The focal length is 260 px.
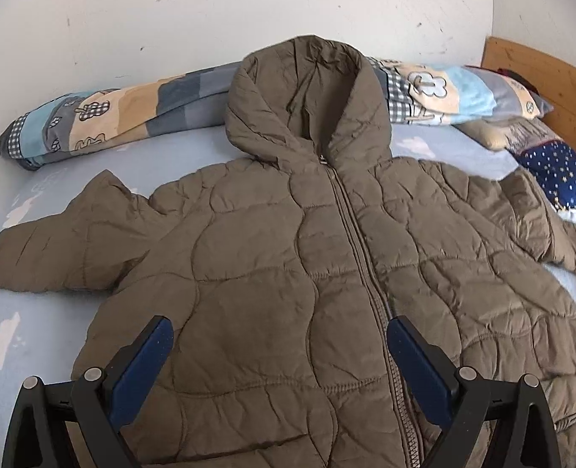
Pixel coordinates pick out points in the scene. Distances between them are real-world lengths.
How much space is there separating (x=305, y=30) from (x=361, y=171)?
0.828 m

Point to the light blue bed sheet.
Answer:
(7, 299)

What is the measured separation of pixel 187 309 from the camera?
0.191 m

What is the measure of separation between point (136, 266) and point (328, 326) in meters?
0.184

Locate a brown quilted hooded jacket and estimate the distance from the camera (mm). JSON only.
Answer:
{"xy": [282, 257], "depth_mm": 229}

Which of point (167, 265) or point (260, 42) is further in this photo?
point (260, 42)

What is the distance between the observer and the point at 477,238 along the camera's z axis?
240 mm

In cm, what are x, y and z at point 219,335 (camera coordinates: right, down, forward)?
(-4.9, 7.2, 17.2)

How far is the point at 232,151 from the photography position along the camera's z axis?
474 mm

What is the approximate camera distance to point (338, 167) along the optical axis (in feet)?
1.167

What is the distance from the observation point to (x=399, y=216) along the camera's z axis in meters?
0.272

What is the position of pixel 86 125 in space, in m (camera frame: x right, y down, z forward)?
(-0.526, -0.296, 0.492)

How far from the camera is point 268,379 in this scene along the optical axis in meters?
0.151

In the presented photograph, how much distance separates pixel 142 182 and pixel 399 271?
0.429 metres

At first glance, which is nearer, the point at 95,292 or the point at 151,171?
the point at 95,292

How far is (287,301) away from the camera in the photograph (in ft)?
0.637

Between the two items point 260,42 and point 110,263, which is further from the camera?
point 260,42

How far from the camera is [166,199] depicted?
314 millimetres

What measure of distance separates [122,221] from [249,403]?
0.221 metres
